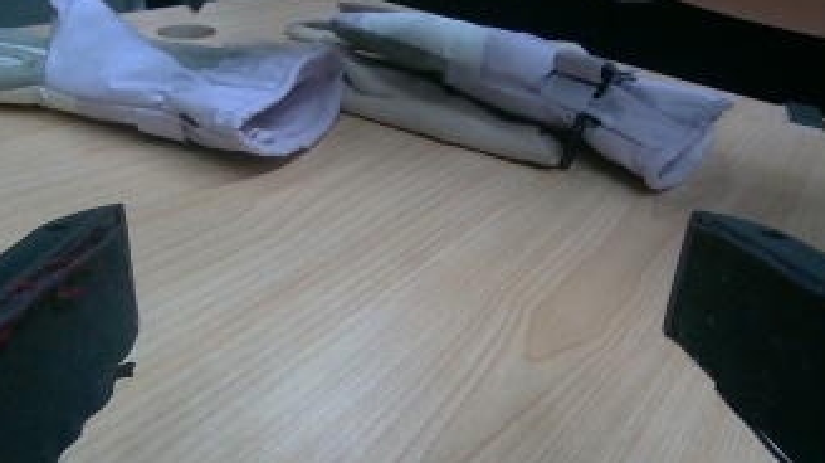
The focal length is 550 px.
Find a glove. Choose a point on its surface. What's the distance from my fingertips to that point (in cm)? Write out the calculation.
Where the fingertips would meet: pixel (396, 245), depth: about 11.4 cm
Glove: pixel (645, 119), depth: about 27.7 cm
Forward = object depth - fingertip depth = 27.7 - 11.4 = 16.3 cm
Right of the fingertips: about 14.1 cm
Down from the fingertips: about -5.3 cm
Distance = sqrt(forward^2 + right^2 + down^2) = sqrt(16.3^2 + 14.1^2 + (-5.3)^2) = 22.2 cm
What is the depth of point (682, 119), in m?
0.280
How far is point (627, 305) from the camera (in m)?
0.203
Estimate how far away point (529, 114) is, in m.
0.306
